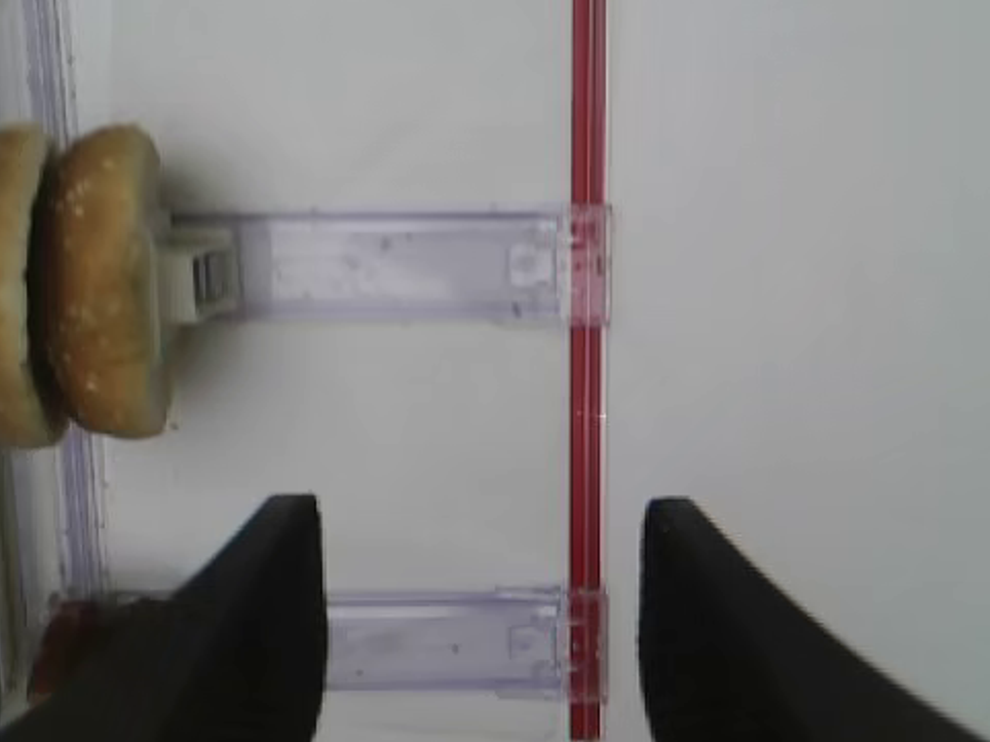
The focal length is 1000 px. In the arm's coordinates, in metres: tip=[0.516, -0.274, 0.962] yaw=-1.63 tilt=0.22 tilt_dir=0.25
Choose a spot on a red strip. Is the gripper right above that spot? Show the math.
Red strip: pixel (582, 362)
Spot straight below the gripper: (520, 295)
Gap right in the picture ≈ 0.020 m
Gap up in the picture ≈ -0.022 m
Picture right, in the arm's axes = (cos(yaw), sin(yaw)) = (cos(-1.63), sin(-1.63)) = (-0.059, -0.998)
Picture up, in the arm's axes = (-sin(yaw), cos(yaw)) = (0.998, -0.059)
Move = gap right × picture right + gap up × picture up = 0.020 × (-0.059, -0.998) + (-0.022) × (0.998, -0.059) = (-0.023, -0.019) m
Target = tip + move = (0.516, -0.274) + (-0.023, -0.019) = (0.493, -0.293) m
Distance to move = √((-0.023)² + (-0.019)²) = 0.030 m
Lined up (within 0.02 m)? 0.030 ≥ 0.02, so no
